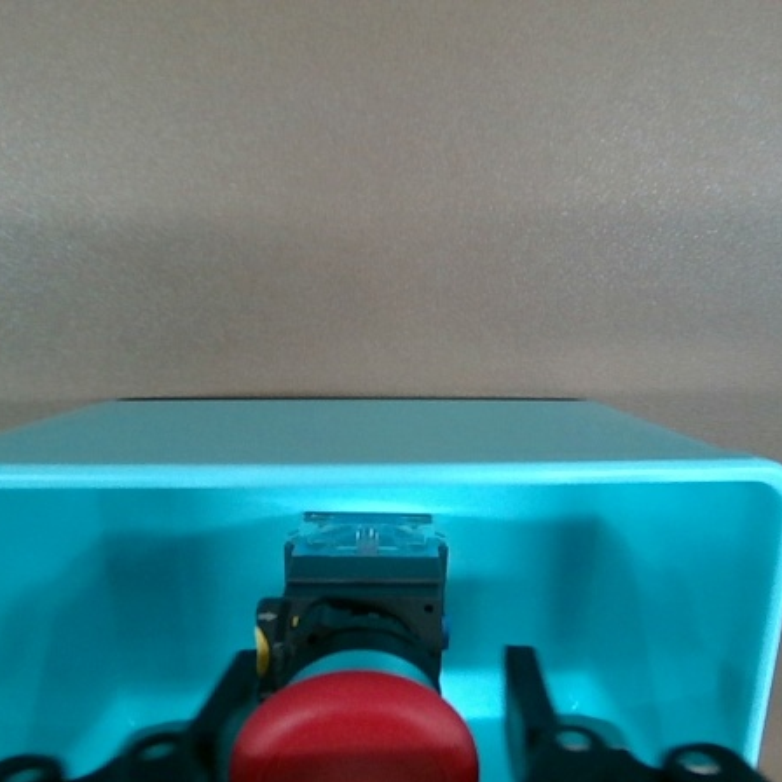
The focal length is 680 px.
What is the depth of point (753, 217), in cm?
16.4
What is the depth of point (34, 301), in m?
0.157
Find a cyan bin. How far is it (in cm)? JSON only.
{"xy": [391, 473], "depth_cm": 10.3}
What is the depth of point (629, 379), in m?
0.173
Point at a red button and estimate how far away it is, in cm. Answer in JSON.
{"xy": [356, 760], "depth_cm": 10.1}
